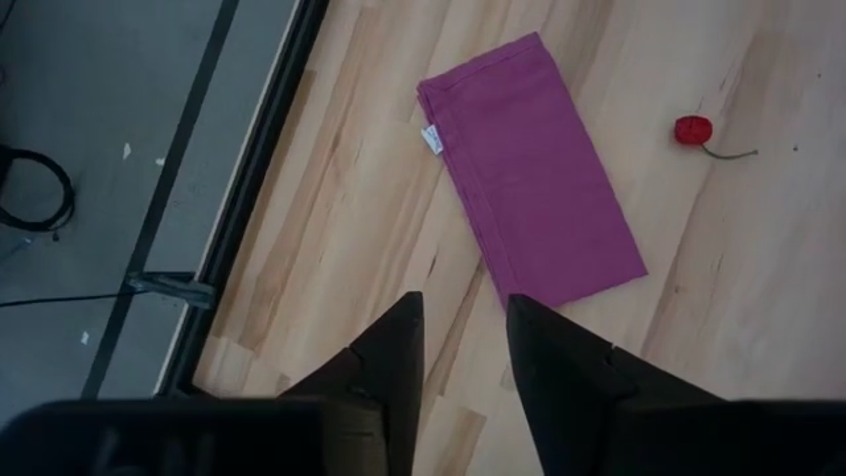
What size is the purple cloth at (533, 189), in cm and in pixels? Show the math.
Actual span ≈ 22.5 cm
Edges: (478, 57), (578, 296)
Span in the image = √((578 − 478)² + (296 − 57)²) = 259 px
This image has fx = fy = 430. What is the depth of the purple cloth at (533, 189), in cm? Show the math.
Distance from the camera = focal length × actual span ÷ span in the image = 430 × 22.5 ÷ 259 = 37.4 cm
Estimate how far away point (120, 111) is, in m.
1.607
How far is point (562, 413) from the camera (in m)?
0.074
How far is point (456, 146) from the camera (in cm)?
38.1
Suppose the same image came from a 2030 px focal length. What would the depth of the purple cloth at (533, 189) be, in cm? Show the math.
Distance from the camera = focal length × actual span ÷ span in the image = 2030 × 22.5 ÷ 259 = 176.4 cm
